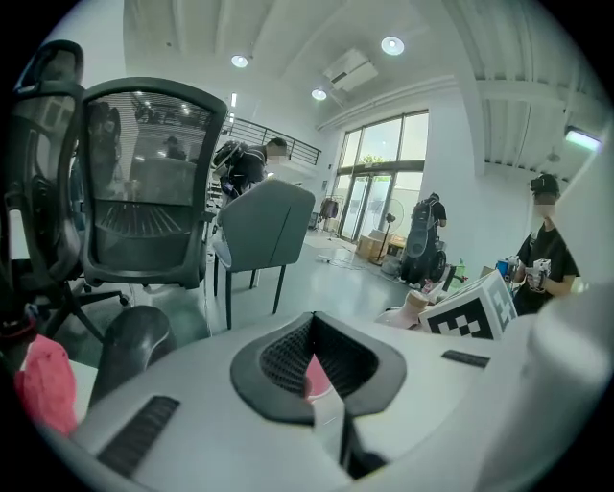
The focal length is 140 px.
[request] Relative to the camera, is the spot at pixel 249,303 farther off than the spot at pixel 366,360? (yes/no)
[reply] Yes.
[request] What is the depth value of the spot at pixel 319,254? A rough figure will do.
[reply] Around 2.59 meters.
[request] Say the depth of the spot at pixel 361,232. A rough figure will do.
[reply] Around 4.31 meters.
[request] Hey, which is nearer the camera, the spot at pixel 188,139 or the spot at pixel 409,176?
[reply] The spot at pixel 188,139.
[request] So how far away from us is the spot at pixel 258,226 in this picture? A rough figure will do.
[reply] Around 0.55 meters.
